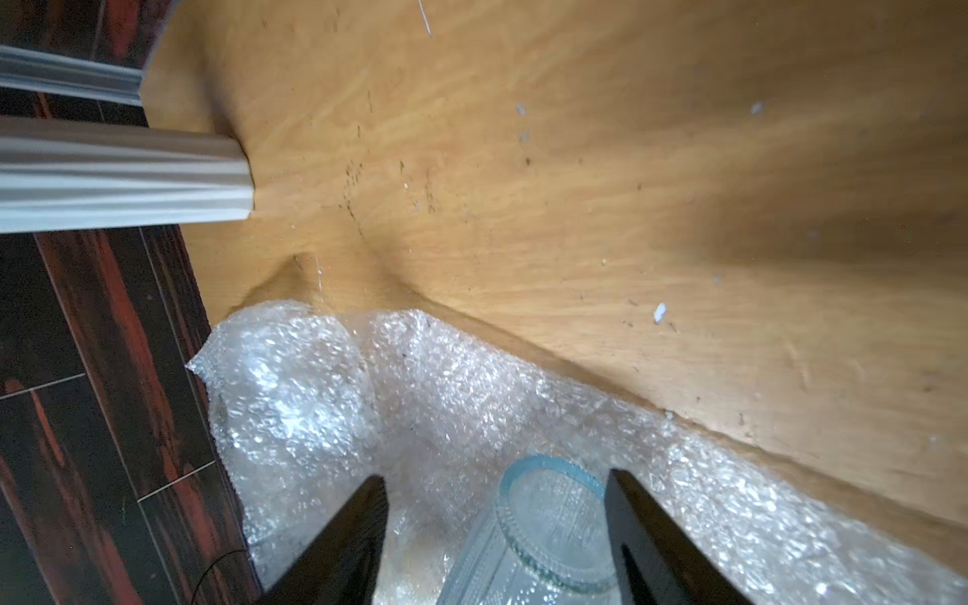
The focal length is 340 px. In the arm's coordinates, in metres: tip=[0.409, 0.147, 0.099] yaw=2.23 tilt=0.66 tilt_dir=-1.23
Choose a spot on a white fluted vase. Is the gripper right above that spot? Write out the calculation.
White fluted vase: at (85, 175)
Where the gripper would land: (601, 367)
Error right in the image ≈ -0.381 m
Error up in the image ≈ 0.090 m
Image right, in the arm's axes = (cos(yaw), sin(yaw)) = (cos(2.23), sin(2.23)) = (-0.612, 0.790)
Image up, in the arm's axes = (-sin(yaw), cos(yaw)) = (-0.790, -0.612)
Move = error right · image right + error up · image up = -0.381 · (-0.612, 0.790) + 0.090 · (-0.790, -0.612) = (0.162, -0.356) m
New position = tip + move = (0.409, 0.147) + (0.162, -0.356) = (0.571, -0.209) m
Length of the move = √(0.162² + (-0.356)²) = 0.391 m
Lined up (within 0.02 m)? 0.391 ≥ 0.02, so no
